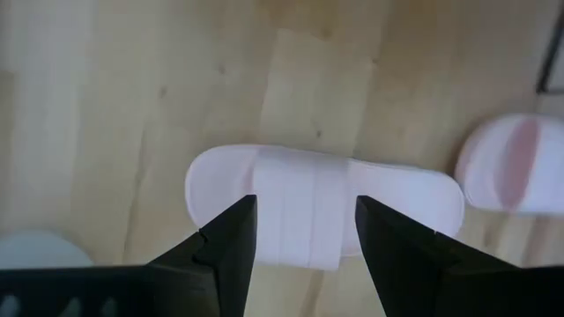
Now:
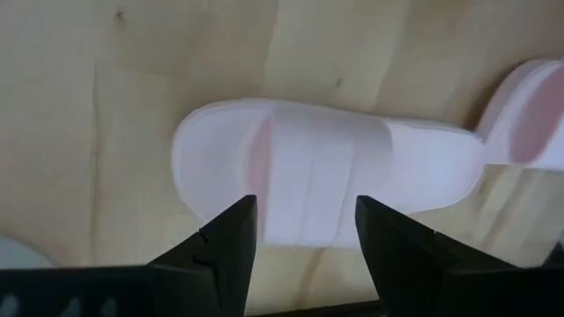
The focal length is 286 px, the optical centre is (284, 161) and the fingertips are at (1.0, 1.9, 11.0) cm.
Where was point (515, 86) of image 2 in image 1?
[481, 136]
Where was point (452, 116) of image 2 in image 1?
[430, 163]
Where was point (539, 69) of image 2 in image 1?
[503, 121]
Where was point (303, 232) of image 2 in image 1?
[288, 249]
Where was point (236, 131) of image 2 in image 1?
[233, 166]
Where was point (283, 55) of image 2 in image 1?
[272, 113]
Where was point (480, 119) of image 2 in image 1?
[456, 165]
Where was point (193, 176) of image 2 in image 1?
[200, 199]
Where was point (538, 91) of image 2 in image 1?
[509, 141]
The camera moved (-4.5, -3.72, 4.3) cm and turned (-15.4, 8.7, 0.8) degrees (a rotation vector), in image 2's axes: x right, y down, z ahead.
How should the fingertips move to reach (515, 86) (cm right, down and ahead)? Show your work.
In image 1: (481, 136)
Lens distortion: small
Without the rotation = (481, 136) rotated by (15.4, -8.7, -0.8) degrees = (431, 58)
Parallax in x = 431 - 515 = -84 px
Pixels from centre = 431 - 284 = 147 px
Depth = (focal length · move right - pixels from centre · move ahead) / parallax = (286 · (-4.5) - 147 · 4.3) / (-84) = (-1287 - 632.1) / (-84) = -1919.1 / (-84) = 22.8 cm
Right of the camera ≈ 18.7 cm
Down from the camera ≈ -6.0 cm
Offset = (right, down, depth) - fingertips = (18.7, -6.0, 22.8) - (1.0, 1.9, 11.0) = (17.7, -7.9, 11.8) cm
Between the fingers? no
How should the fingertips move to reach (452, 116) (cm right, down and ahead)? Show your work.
In image 1: (430, 163)
Lens distortion: small
Without the rotation = (430, 163) rotated by (15.4, -8.7, -0.8) degrees = (382, 85)
Parallax in x = 382 - 452 = -70 px
Pixels from centre = 382 - 284 = 98 px
Depth = (focal length · move right - pixels from centre · move ahead) / parallax = (286 · (-4.5) - 98 · 4.3) / (-70) = (-1287 - 421.4) / (-70) = -1708.4 / (-70) = 24.4 cm
Right of the camera ≈ 14.5 cm
Down from the camera ≈ -3.8 cm
Offset = (right, down, depth) - fingertips = (14.5, -3.8, 24.4) - (1.0, 1.9, 11.0) = (13.5, -5.7, 13.4) cm
Between the fingers? no
